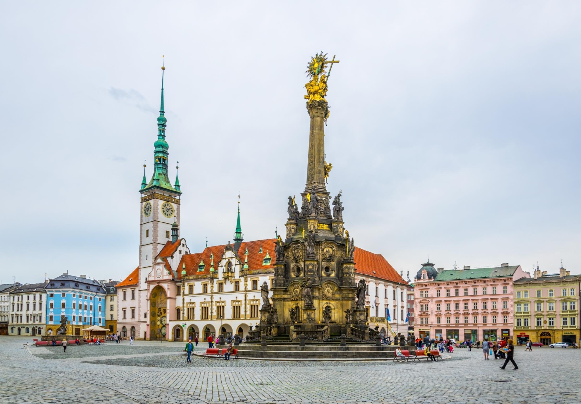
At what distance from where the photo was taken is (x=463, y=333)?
79.1 meters

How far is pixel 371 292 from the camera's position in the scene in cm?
7469

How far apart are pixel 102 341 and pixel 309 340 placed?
40.7 m

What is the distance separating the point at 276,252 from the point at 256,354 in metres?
8.64

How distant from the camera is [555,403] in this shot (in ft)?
45.2

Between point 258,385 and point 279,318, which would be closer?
point 258,385

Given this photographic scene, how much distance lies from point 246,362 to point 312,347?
13.6 feet

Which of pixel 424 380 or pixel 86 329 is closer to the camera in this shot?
pixel 424 380

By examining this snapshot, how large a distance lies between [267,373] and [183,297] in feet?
194

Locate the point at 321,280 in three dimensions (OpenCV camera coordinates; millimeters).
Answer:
(1996, 4960, 35906)

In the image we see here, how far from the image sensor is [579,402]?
46.0ft

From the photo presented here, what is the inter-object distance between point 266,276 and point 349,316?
35.4 m

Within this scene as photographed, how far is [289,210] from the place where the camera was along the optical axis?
38875 millimetres

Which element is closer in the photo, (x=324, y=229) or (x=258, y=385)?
(x=258, y=385)

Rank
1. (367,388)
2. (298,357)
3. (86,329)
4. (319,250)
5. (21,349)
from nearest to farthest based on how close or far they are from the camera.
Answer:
(367,388) → (298,357) → (319,250) → (21,349) → (86,329)

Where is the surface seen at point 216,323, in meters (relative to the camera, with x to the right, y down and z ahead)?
(-9.70, 15.89, 74.19)

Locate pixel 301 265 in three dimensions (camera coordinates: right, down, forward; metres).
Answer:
(0.73, 4.08, 36.34)

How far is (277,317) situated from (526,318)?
50.5 meters

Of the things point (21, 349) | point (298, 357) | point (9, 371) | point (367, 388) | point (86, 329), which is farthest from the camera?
point (86, 329)

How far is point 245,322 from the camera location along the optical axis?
7100 centimetres

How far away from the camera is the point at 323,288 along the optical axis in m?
35.9

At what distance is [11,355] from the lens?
3650 cm

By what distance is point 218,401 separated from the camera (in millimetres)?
14195
